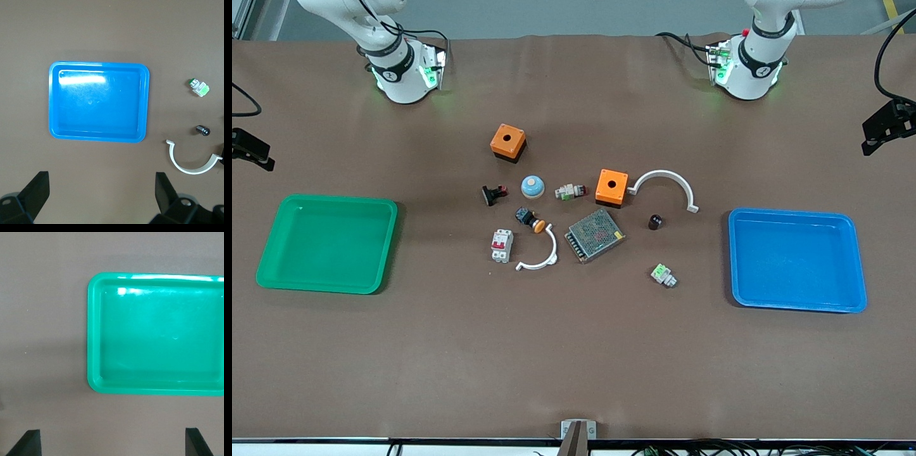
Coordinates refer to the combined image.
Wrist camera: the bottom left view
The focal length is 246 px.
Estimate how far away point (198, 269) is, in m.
0.529
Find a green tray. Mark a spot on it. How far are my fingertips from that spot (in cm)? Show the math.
Where the fingertips would meet: at (113, 433), depth ≈ 16.4 cm
Green tray: at (163, 391), depth ≈ 54.5 cm
Ahead = object depth - fingertip depth = 54.5 - 16.4 = 38.1 cm
Right of the fingertips ≈ 8.5 cm
Down from the fingertips ≈ 4.6 cm
Total distance = sqrt(ahead^2 + right^2 + down^2) = sqrt(38.1^2 + 8.5^2 + 4.6^2) = 39.3 cm
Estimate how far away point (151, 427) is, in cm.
58.4
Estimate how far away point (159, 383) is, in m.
0.560
